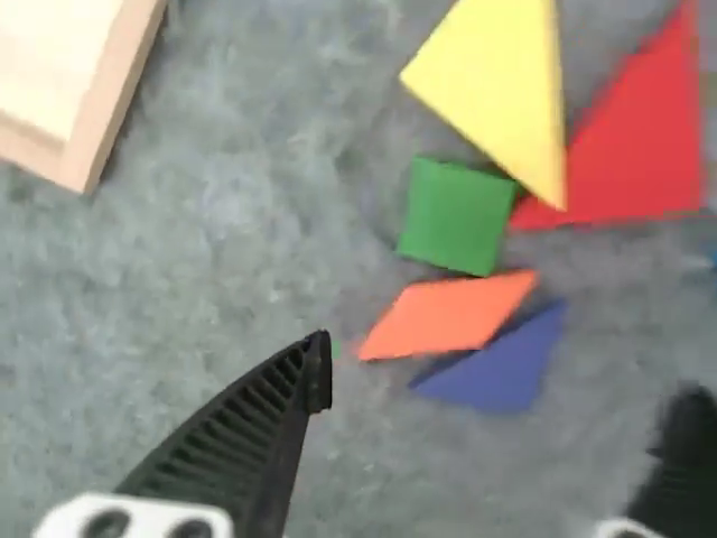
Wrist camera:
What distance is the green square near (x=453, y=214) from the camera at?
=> 18.2 centimetres
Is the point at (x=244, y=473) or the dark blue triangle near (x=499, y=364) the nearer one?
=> the point at (x=244, y=473)
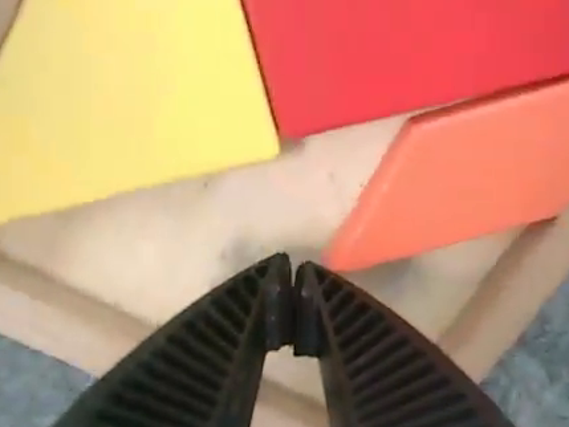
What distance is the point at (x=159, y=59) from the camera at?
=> 11.3 centimetres
